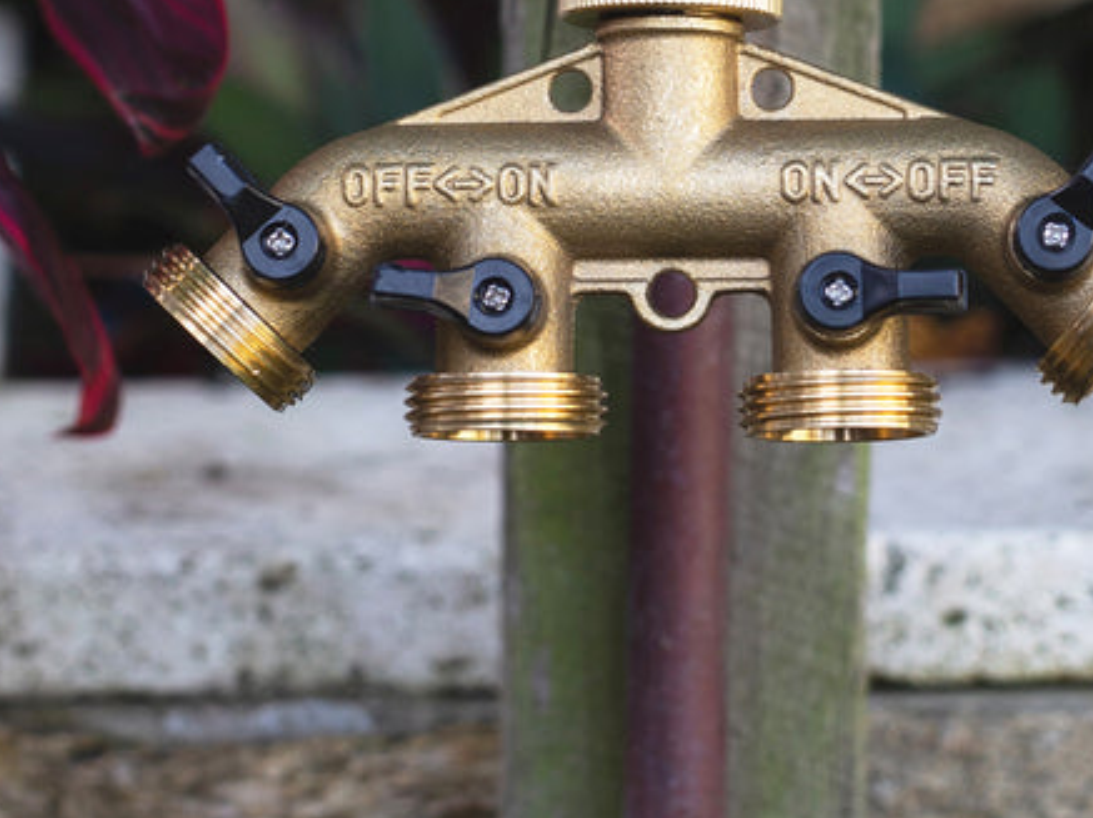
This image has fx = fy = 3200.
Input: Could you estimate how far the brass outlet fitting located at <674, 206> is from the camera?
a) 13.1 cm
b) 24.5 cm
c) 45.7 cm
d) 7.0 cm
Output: c)
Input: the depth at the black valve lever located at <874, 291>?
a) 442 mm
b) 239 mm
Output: a)
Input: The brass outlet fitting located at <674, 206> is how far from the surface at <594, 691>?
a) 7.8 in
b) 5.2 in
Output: b)
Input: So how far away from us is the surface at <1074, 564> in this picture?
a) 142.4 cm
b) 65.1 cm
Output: b)
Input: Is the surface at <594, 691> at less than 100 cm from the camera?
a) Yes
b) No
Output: a)
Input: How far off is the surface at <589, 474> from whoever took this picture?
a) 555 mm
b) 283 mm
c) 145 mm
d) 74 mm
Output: a)
